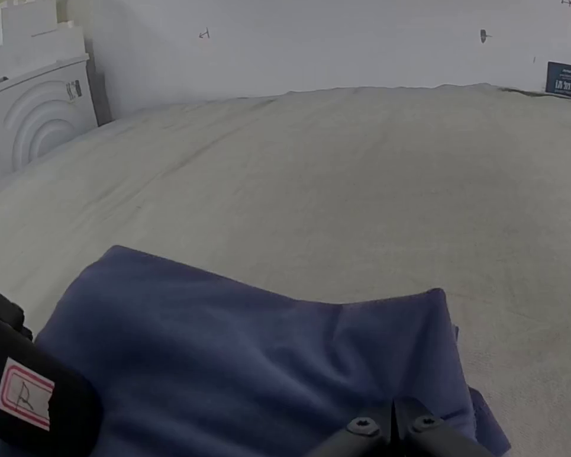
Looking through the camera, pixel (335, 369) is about 13 centimetres away.
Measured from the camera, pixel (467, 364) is 12 centimetres away.
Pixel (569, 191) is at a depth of 22 centimetres.
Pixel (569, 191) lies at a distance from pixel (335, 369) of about 27 centimetres.
